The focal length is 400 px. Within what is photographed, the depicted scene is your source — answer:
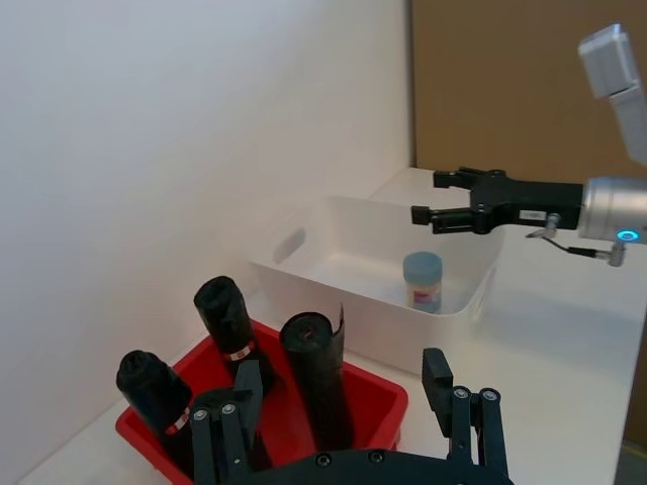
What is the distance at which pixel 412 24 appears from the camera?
2.683 feet

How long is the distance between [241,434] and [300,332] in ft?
0.584

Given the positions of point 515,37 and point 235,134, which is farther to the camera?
point 515,37

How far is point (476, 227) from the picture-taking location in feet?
1.232

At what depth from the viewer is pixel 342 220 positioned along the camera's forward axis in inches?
25.48

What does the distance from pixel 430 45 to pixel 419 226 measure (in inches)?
17.78

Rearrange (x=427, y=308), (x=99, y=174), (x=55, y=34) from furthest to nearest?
(x=427, y=308)
(x=99, y=174)
(x=55, y=34)

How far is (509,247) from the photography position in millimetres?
647

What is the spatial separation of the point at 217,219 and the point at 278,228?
0.088 metres

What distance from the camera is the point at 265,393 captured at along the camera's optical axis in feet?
1.512

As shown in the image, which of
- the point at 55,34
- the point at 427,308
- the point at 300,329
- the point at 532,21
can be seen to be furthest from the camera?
the point at 532,21

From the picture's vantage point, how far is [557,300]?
1.754ft

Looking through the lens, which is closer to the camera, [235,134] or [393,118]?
[235,134]

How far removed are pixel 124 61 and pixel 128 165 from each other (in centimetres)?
10.9

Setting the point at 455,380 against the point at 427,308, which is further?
the point at 427,308

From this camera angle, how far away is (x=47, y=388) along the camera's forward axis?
1.402 ft

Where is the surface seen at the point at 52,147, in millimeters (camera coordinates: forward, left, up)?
(383, 265, 87)

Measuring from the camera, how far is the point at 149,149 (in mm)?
459

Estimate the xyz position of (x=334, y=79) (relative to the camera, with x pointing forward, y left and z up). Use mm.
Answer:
(687, -15, 272)

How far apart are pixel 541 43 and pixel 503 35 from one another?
0.219ft

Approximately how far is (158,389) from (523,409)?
1.181 feet

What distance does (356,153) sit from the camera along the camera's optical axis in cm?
78.9

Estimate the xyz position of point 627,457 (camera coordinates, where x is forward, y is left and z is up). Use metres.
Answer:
(0.996, -0.760, -0.554)
